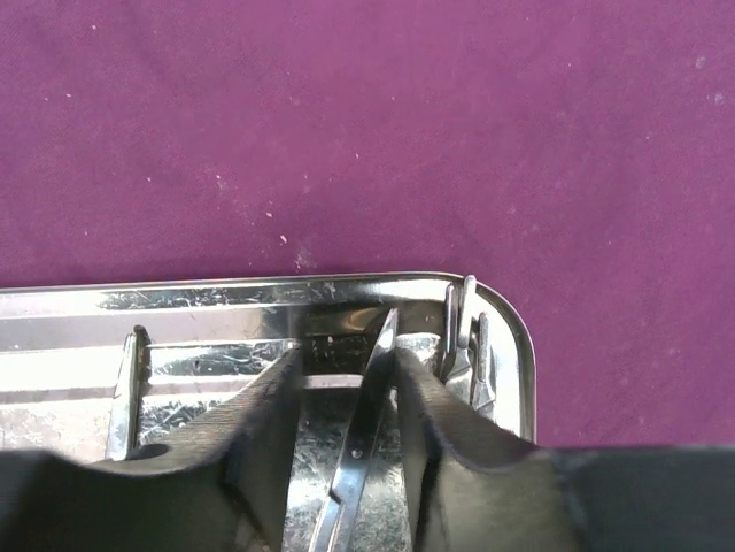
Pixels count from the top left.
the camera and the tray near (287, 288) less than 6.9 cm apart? no
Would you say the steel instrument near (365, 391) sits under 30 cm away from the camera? yes
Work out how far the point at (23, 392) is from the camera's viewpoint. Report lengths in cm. 14.6 cm
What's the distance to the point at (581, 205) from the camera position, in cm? 15.2 cm
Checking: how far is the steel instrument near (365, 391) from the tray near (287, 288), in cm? 4.3 cm
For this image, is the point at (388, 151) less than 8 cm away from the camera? no
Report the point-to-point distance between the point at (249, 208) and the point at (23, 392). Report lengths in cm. 9.6 cm
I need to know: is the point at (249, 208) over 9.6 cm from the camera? yes
